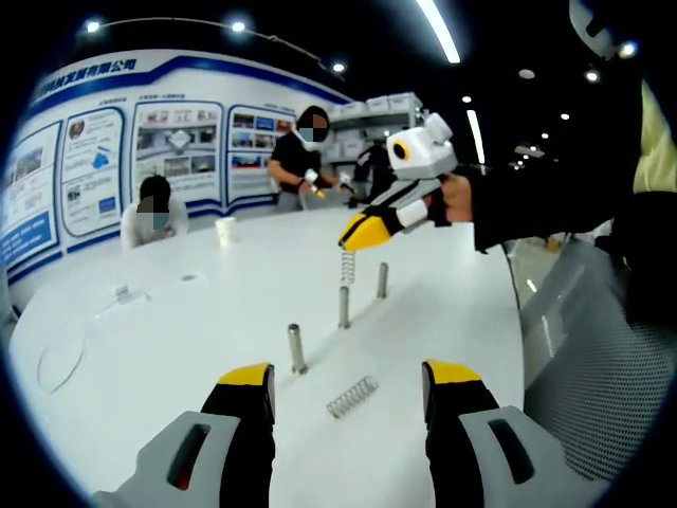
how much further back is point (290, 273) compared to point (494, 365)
Point (290, 273) is more remote from the camera than point (494, 365) by 10.1 inches.
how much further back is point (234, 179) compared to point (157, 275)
Point (234, 179) is more remote from the camera than point (157, 275) by 66.1 inches.
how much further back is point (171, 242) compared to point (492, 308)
Point (171, 242) is more remote from the camera than point (492, 308) by 14.9 inches.
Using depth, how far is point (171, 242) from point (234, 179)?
The actual distance between point (171, 242) and point (234, 179) is close to 65.8 inches.
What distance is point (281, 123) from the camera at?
Measured from the camera, point (281, 123) is 92.6 inches away.
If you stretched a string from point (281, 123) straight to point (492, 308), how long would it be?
The distance of point (281, 123) from point (492, 308) is about 114.1 inches.
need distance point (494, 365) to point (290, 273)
Taking depth into account, point (494, 365) and point (290, 273) are 15.8 inches apart.
